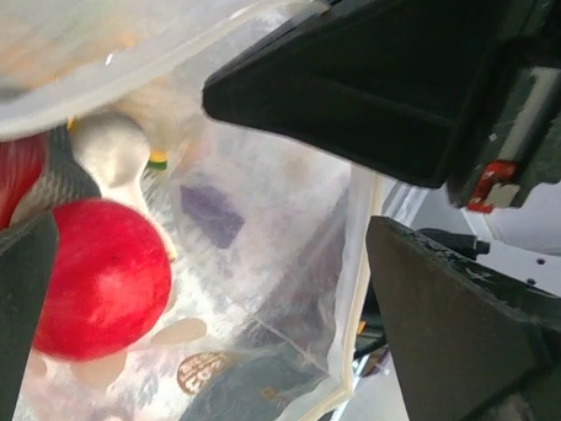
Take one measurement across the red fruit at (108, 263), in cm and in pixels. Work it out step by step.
True size: about 6.8 cm
Edge pixels: (95, 358), (118, 203)
Apparent size = sqrt((118 - 95)^2 + (358 - 203)^2) = 157 px
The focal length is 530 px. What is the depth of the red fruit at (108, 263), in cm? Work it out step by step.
Depth = focal length * true size / apparent size = 530 * 6.8 / 157 = 23.0 cm
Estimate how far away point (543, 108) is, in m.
0.13
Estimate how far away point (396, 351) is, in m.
0.12
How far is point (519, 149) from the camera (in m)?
0.14
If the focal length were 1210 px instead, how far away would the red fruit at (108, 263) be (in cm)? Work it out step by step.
Depth = focal length * true size / apparent size = 1210 * 6.8 / 157 = 52.4 cm
